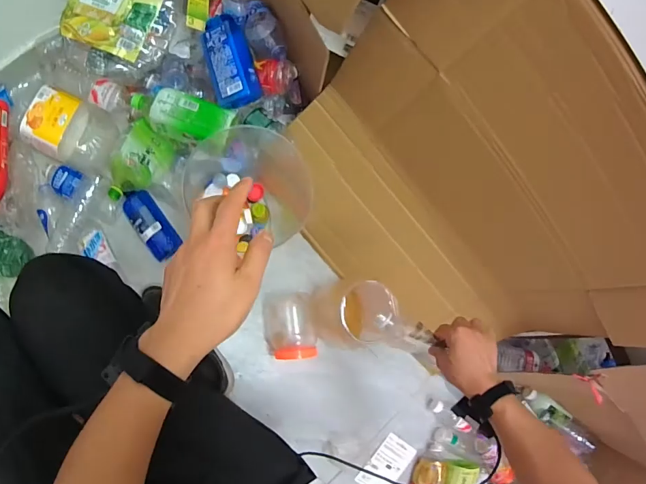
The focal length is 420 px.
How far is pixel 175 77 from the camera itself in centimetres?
73.3

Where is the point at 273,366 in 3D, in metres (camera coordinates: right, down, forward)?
(-0.106, 0.261, 0.845)

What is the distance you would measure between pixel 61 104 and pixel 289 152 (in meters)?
0.493

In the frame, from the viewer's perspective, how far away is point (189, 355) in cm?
31.0

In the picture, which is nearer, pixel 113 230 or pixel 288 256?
pixel 113 230

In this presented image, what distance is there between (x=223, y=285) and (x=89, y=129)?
62.0 cm

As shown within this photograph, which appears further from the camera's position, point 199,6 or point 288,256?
point 288,256

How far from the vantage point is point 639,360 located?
2.035ft

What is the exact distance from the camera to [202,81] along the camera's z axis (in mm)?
789

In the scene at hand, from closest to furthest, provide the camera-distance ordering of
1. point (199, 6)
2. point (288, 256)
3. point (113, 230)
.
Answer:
point (199, 6)
point (113, 230)
point (288, 256)

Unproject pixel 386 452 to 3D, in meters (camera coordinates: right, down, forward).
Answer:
(0.138, 0.506, 0.899)

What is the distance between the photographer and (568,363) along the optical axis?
103.8 cm

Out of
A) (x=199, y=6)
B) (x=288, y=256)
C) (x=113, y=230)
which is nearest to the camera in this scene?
(x=199, y=6)

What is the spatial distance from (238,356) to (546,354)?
836mm

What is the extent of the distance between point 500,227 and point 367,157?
29.6 centimetres

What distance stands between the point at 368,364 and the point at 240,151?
535 mm

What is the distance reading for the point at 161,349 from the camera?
30.7cm

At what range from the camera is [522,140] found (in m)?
0.510

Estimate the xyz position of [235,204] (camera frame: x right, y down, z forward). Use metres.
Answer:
(-0.076, -0.032, 0.360)

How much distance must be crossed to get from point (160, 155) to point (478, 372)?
693 millimetres

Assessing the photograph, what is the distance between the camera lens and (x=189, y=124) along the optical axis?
2.298 ft

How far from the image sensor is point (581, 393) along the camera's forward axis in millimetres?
919
